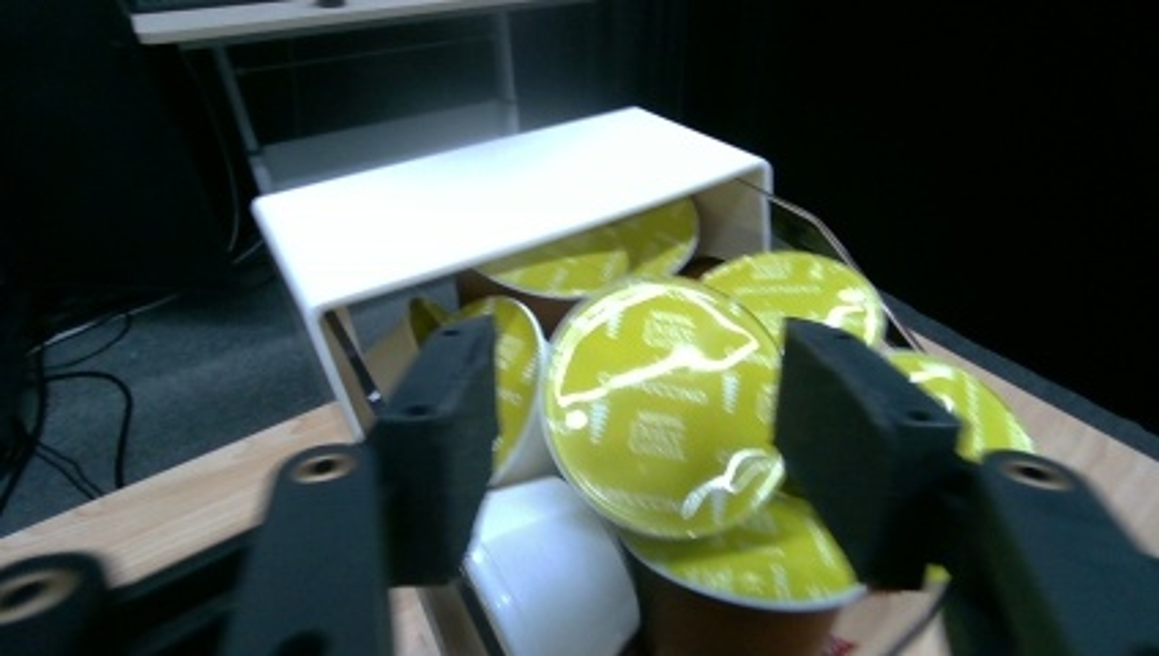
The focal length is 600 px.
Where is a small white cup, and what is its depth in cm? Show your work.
Position in the image: (548, 575)
Edge pixels: (476, 591), (624, 554)
Span in pixels = sqrt((624 - 476)^2 + (591 - 554)^2) = 153 px
True span: about 3.0 cm
Depth = focal length * true span / span in pixels = 600 * 3.0 / 153 = 11.8 cm
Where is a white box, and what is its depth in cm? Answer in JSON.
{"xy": [373, 233], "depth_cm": 14.5}
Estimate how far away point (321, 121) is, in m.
1.676
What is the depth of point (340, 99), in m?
1.667
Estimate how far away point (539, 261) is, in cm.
15.5
